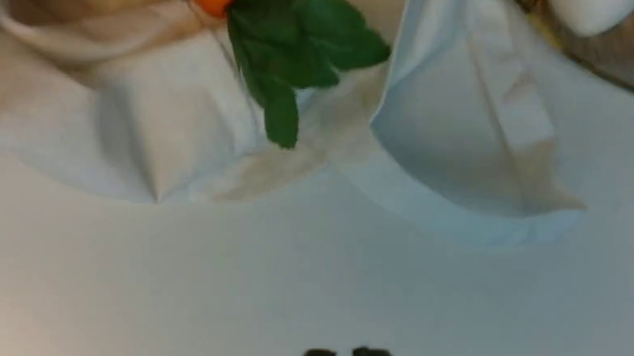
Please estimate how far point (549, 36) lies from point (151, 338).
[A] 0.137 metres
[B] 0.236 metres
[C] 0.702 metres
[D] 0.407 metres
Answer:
B
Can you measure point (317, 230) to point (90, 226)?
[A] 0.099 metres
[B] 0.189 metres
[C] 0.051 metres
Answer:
A
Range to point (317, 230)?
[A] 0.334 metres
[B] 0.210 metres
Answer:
A
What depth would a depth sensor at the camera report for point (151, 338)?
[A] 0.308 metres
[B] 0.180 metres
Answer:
A
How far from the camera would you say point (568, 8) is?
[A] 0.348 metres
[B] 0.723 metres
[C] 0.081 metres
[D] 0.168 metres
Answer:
A
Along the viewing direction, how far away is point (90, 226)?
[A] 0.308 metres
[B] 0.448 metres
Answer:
A
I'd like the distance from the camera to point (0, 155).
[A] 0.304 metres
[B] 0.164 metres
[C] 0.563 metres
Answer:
A
